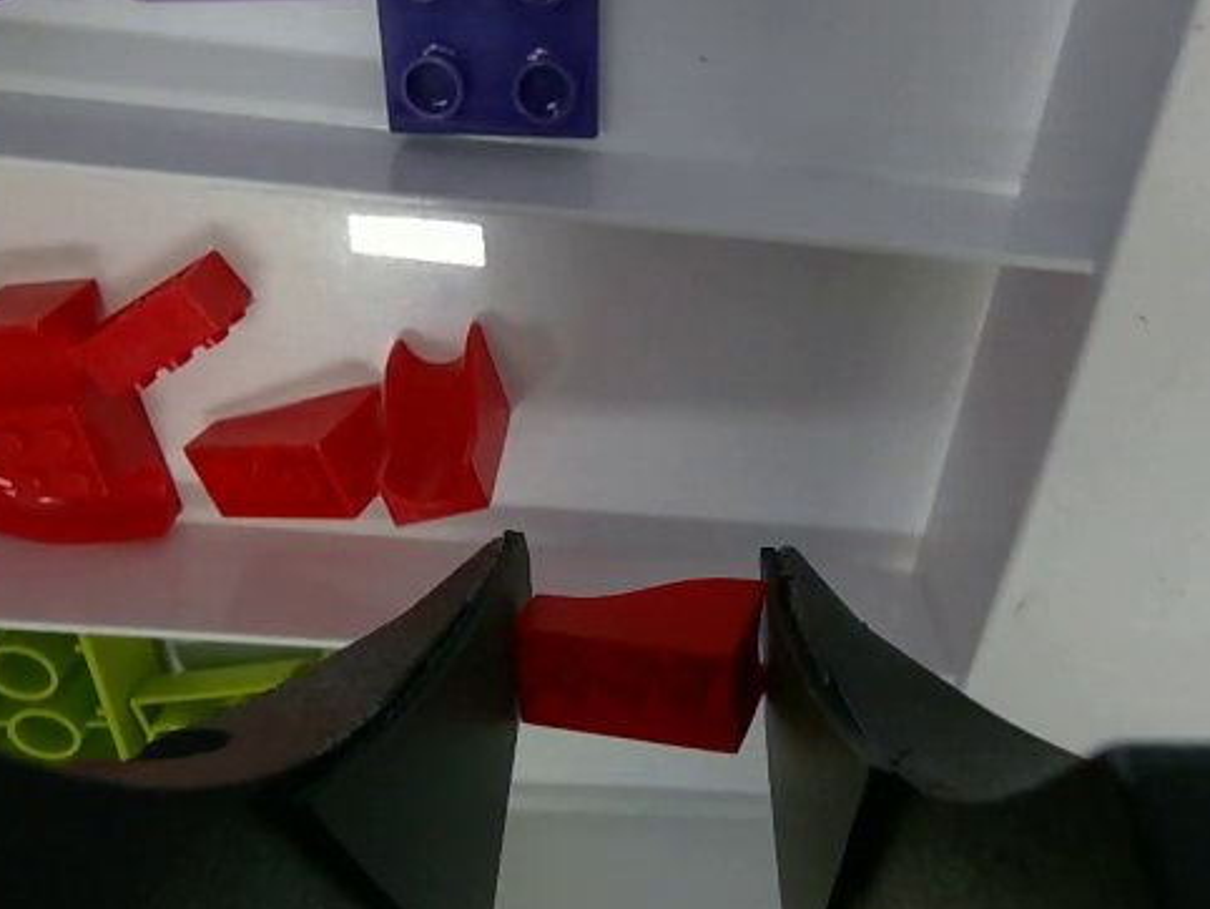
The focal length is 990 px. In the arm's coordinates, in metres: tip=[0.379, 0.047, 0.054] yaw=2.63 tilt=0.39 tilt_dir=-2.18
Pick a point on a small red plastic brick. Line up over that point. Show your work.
Small red plastic brick: at (656, 664)
Spot straight below the gripper: (645, 559)
Gap right in the image: about 0.002 m
Gap up in the image: about 0.003 m
Image right, in the arm's axes = (cos(yaw), sin(yaw)) = (cos(2.63), sin(2.63)) = (-0.872, 0.490)
Image up, in the arm's axes = (-sin(yaw), cos(yaw)) = (-0.490, -0.872)
Move = gap right * image right + gap up * image up = 0.002 * (-0.872, 0.490) + 0.003 * (-0.490, -0.872) = (-0.003, -0.002) m
Goal = tip + move = (0.379, 0.047) + (-0.003, -0.002) = (0.376, 0.045) m
Length of the move = sqrt((-0.003)^2 + (-0.002)^2) = 0.004 m
Lined up to begin with (within 0.02 m)? 0.004 < 0.02, so yes
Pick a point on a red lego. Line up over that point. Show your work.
Red lego: at (189, 312)
Spot straight below the gripper: (645, 559)
Gap right in the image: about -0.072 m
Gap up in the image: about 0.031 m
Image right, in the arm's axes = (cos(yaw), sin(yaw)) = (cos(2.63), sin(2.63)) = (-0.872, 0.490)
Image up, in the arm's axes = (-sin(yaw), cos(yaw)) = (-0.490, -0.872)
Move = gap right * image right + gap up * image up = -0.072 * (-0.872, 0.490) + 0.031 * (-0.490, -0.872) = (0.048, -0.062) m
Goal = tip + move = (0.379, 0.047) + (0.048, -0.062) = (0.427, -0.015) m
Length of the move = sqrt(0.048^2 + (-0.062)^2) = 0.078 m
Lined up to begin with (within 0.02 m)? 0.078 >= 0.02, so no
